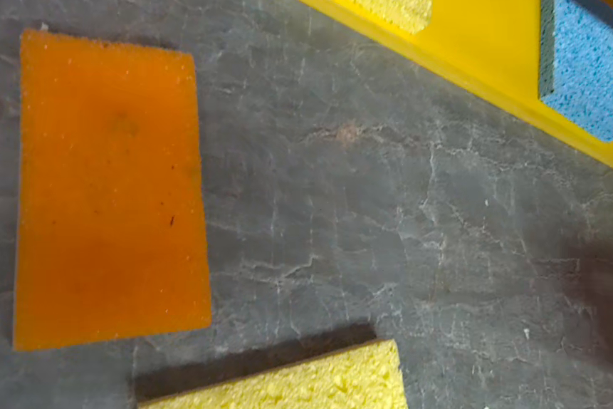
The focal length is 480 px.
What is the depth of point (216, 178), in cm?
23.3
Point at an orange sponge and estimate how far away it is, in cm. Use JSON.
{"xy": [114, 276], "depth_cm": 18.2}
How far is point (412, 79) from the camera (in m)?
0.31
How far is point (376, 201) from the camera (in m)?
0.27
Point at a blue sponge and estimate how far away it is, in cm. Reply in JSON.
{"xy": [579, 60], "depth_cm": 36.6}
